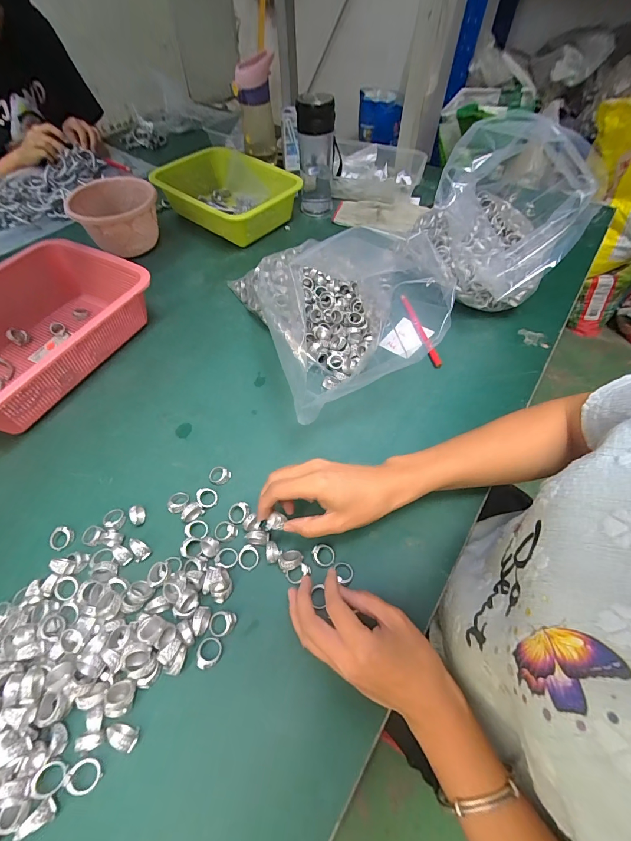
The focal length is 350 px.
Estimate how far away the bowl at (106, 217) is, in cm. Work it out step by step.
Endpoints: (65, 211), (157, 211)
True size ≈ 17.1 cm
Apparent size = 157 - 65 = 92 px
Depth = focal length × true size / apparent size = 350 × 17.1 / 92 = 65.1 cm
